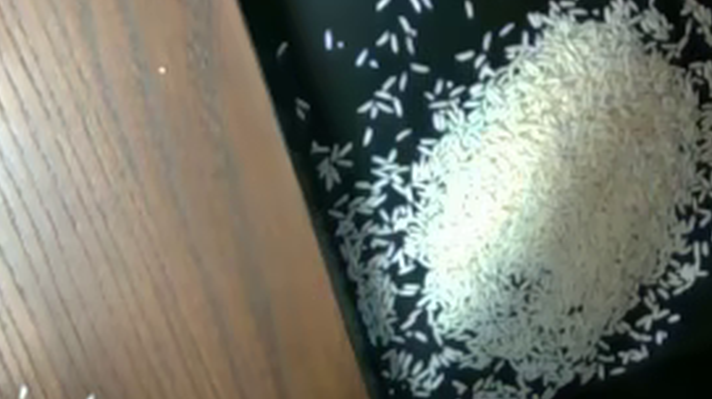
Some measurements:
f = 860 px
Q: camera to the spot at pixel 40,35 distance pls
(in m)
A: 0.282
Q: Tell me the distance from the viewpoint to the spot at pixel 671,305. (in m)
A: 0.344
Q: Say the depth of the spot at pixel 164,122. (in m)
A: 0.295
